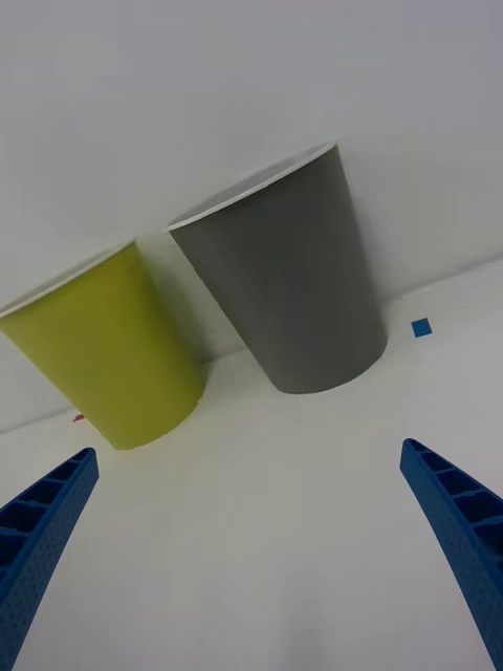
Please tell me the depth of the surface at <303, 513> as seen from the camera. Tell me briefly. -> Maybe 12.9 inches.
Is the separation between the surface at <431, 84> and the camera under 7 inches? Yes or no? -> No
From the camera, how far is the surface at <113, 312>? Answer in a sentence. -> The surface at <113, 312> sits about 18.2 inches away.
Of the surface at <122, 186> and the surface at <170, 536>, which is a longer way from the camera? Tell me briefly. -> The surface at <122, 186>, I'd say.
